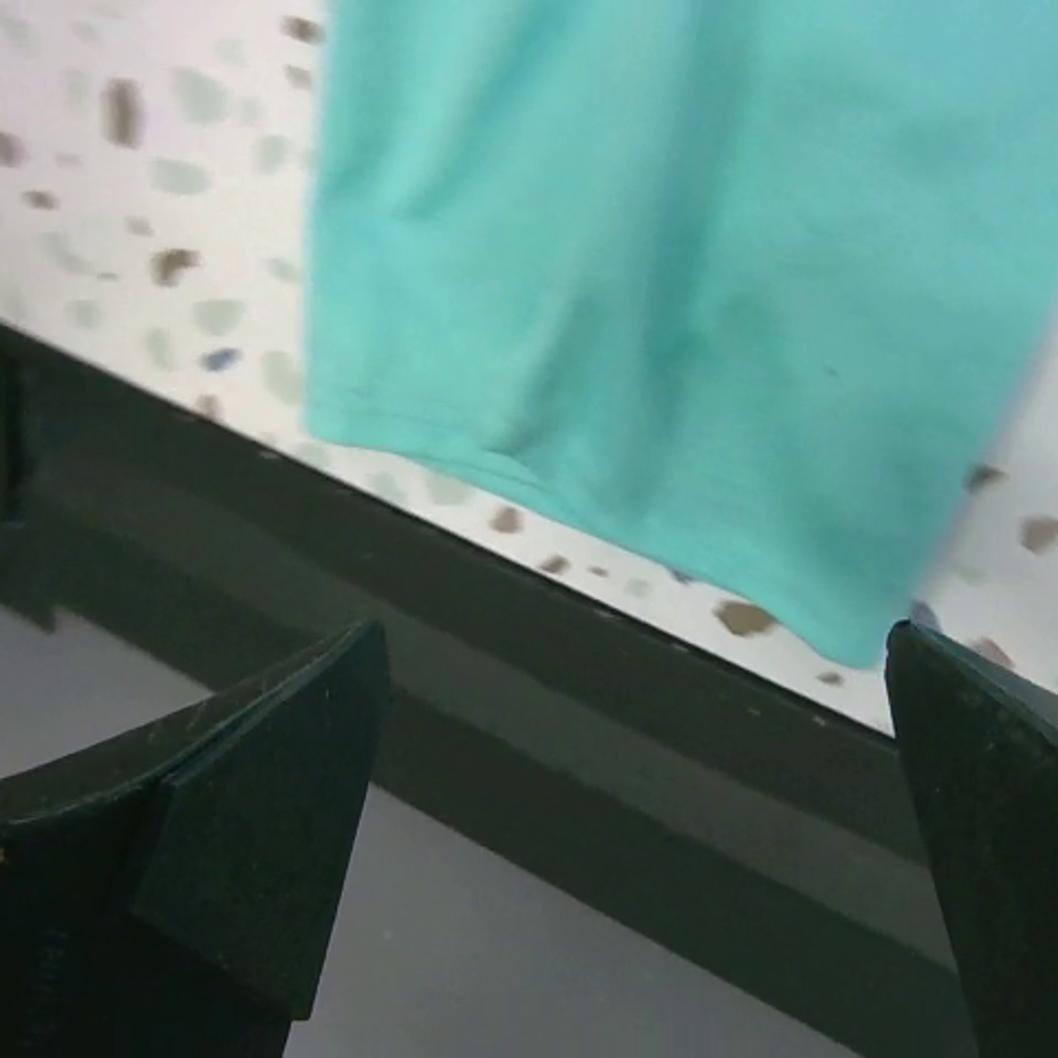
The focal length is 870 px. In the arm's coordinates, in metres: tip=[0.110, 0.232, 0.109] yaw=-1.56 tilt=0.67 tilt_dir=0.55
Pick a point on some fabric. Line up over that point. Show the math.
Fabric: pixel (697, 276)
Spot straight below the gripper: (776, 506)
Error right in the image ~ -0.022 m
Error up in the image ~ 0.059 m
Image right, in the arm's axes = (cos(yaw), sin(yaw)) = (cos(-1.56), sin(-1.56)) = (0.011, -1.000)
Image up, in the arm's axes = (-sin(yaw), cos(yaw)) = (1.000, 0.011)
Move = error right * image right + error up * image up = -0.022 * (0.011, -1.000) + 0.059 * (1.000, 0.011) = (0.059, 0.023) m
New position = tip + move = (0.110, 0.232) + (0.059, 0.023) = (0.169, 0.255) m
Distance to move = sqrt(0.059**2 + 0.023**2) = 0.063 m
Lined up to begin with (within 0.02 m)? 0.063 >= 0.02, so no
